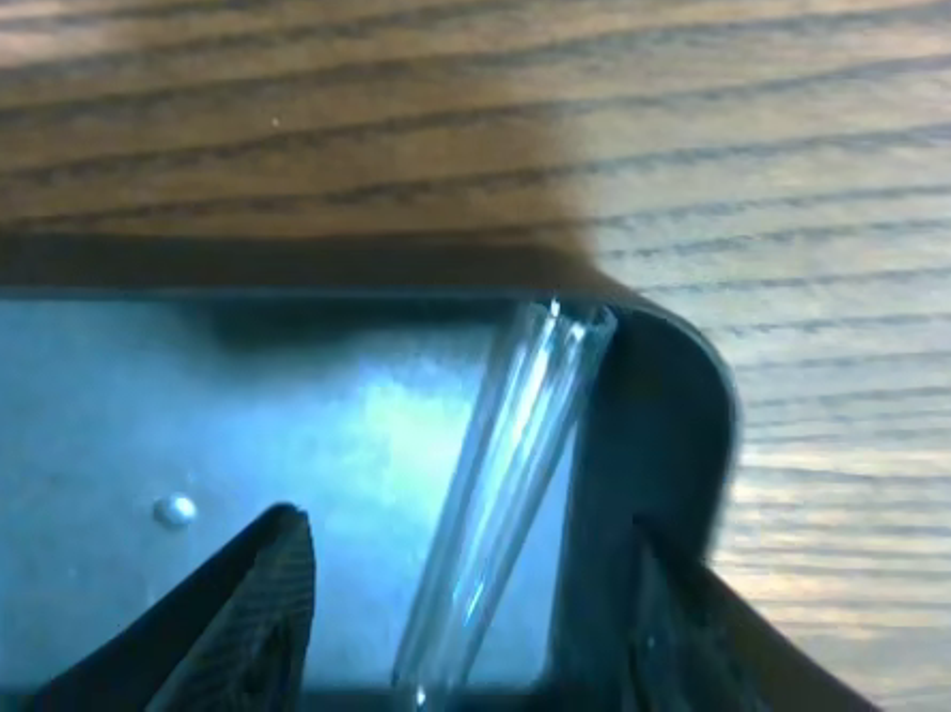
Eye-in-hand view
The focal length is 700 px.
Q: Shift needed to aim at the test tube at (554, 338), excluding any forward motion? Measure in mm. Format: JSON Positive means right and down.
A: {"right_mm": 17, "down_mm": -12}
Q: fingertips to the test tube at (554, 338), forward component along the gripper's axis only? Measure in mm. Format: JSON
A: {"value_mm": 40}
